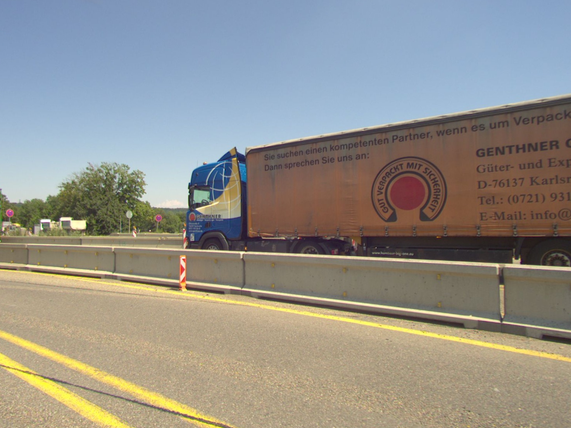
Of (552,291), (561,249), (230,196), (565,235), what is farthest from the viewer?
(230,196)

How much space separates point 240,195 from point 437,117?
6.18 m

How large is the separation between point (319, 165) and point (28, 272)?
902 centimetres

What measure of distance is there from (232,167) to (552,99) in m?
8.59

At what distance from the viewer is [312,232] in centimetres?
1151

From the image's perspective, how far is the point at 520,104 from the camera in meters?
9.10

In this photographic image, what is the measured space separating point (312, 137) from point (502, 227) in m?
5.32

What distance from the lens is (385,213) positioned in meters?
10.5

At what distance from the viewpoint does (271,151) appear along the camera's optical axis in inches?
483

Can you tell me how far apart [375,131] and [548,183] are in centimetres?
394

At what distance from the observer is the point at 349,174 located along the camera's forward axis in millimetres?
11002

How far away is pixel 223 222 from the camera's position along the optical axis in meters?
13.0

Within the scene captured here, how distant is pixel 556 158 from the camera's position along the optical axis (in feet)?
28.7

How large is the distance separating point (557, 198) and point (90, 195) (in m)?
73.9

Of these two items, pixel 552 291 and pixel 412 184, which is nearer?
pixel 552 291

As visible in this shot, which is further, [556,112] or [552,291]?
[556,112]

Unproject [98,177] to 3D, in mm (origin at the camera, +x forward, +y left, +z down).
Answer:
(75956, 38474, -7175)

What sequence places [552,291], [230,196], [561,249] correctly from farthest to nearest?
1. [230,196]
2. [561,249]
3. [552,291]

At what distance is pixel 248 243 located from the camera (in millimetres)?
12534

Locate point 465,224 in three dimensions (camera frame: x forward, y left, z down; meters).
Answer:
(9.50, -4.16, 0.23)

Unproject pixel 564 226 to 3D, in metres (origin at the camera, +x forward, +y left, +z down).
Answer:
(8.62, -5.72, 0.24)

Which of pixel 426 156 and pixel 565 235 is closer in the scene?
pixel 565 235

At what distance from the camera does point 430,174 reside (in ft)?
32.7
